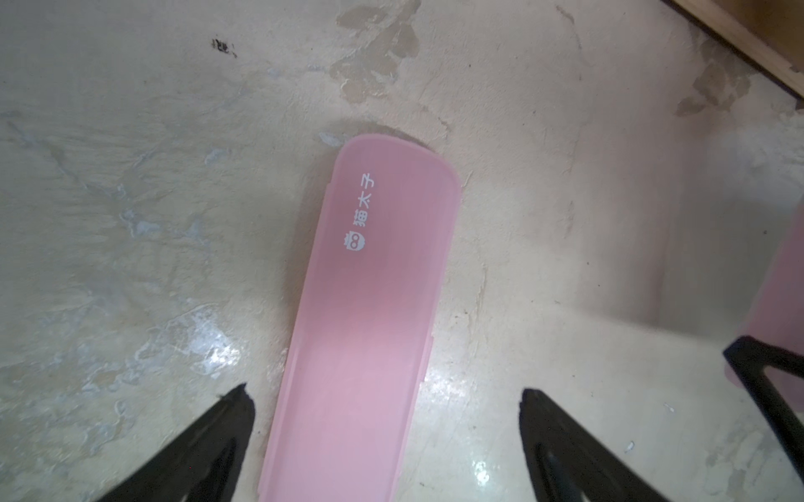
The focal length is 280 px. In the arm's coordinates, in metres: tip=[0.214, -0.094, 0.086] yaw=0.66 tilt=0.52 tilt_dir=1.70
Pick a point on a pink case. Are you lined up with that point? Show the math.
Pink case: pixel (361, 342)
Going straight down, the gripper lands at: (362, 344)
Error right in the image ≈ -0.001 m
Error up in the image ≈ 0.001 m
Image right, in the arm's axes = (cos(yaw), sin(yaw)) = (cos(0.66), sin(0.66)) = (0.790, 0.613)
Image up, in the arm's axes = (-sin(yaw), cos(yaw)) = (-0.613, 0.790)
Move = error right × image right + error up × image up = -0.001 × (0.790, 0.613) + 0.001 × (-0.613, 0.790) = (-0.001, 0.000) m
New position = tip + move = (0.214, -0.094) + (-0.001, 0.000) = (0.213, -0.094) m
Length of the move = √((-0.001)² + 0.000²) = 0.001 m
Lined up (within 0.02 m)? 0.001 < 0.02, so yes
